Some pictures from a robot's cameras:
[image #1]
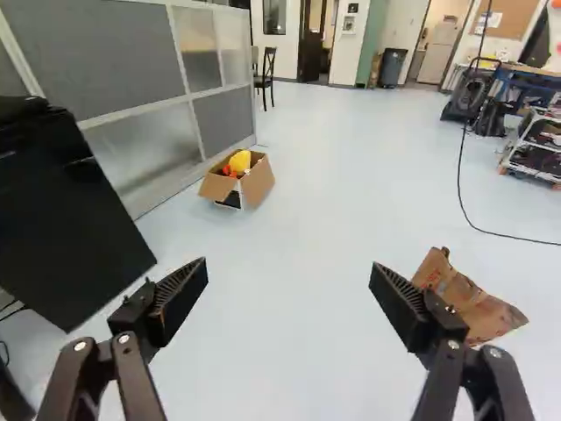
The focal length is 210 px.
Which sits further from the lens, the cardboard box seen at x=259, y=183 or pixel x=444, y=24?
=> Pixel x=444, y=24.
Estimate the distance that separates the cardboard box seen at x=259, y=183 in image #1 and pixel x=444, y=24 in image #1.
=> 724 centimeters.
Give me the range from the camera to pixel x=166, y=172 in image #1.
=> 162 centimeters.
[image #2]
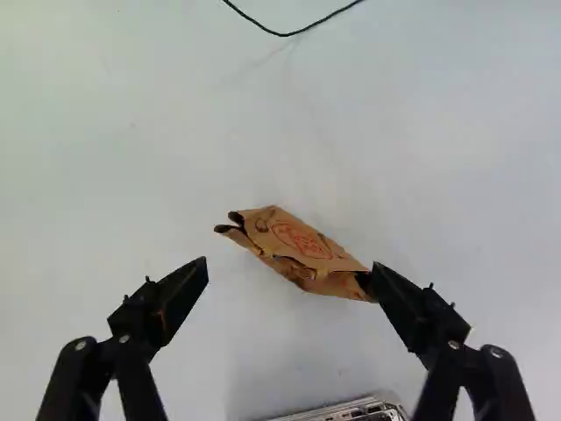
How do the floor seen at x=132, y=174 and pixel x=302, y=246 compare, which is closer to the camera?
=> Pixel x=302, y=246.
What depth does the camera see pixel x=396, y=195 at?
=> 76 centimeters.
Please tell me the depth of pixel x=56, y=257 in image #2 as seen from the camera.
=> 75 centimeters.
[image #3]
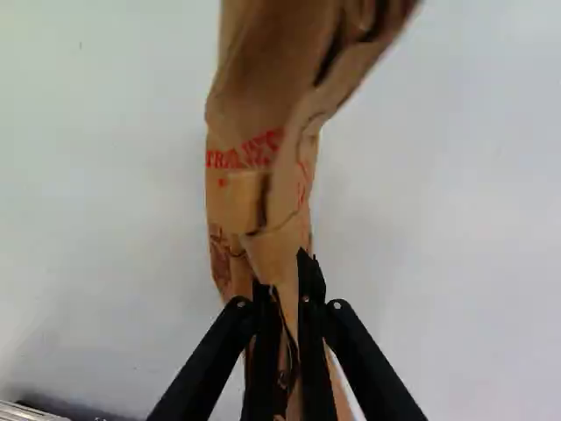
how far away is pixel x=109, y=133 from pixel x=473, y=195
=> 77 centimeters.
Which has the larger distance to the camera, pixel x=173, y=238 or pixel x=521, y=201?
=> Pixel x=521, y=201.
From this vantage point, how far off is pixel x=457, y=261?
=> 53 centimeters.
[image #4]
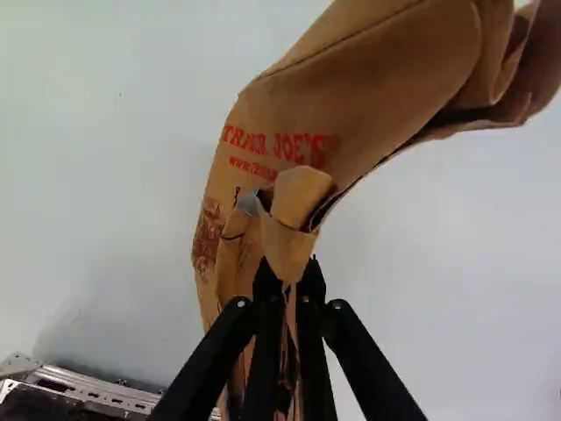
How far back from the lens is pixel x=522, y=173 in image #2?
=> 76 centimeters.
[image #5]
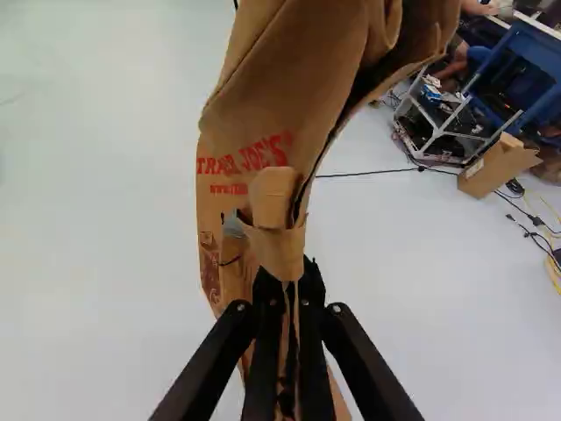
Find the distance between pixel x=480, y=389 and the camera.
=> 88 centimeters.
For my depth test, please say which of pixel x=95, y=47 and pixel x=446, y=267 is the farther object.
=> Pixel x=95, y=47.
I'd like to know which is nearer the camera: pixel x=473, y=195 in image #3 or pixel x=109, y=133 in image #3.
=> Pixel x=109, y=133 in image #3.
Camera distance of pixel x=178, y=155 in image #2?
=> 80 centimeters.
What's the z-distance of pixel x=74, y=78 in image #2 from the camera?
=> 86 centimeters.
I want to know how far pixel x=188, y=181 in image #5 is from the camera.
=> 116 centimeters.
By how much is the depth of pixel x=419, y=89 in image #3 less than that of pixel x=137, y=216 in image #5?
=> 55 centimeters.
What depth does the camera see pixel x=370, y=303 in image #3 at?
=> 50 centimeters.
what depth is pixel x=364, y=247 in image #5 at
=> 116 centimeters.
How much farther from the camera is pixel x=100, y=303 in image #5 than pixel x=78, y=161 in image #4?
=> 33 centimeters.
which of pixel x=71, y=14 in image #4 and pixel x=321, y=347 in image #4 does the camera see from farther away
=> Pixel x=71, y=14 in image #4.
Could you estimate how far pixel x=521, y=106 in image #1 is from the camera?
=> 316 centimeters.
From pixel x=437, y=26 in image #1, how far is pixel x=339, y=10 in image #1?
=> 265 centimeters.
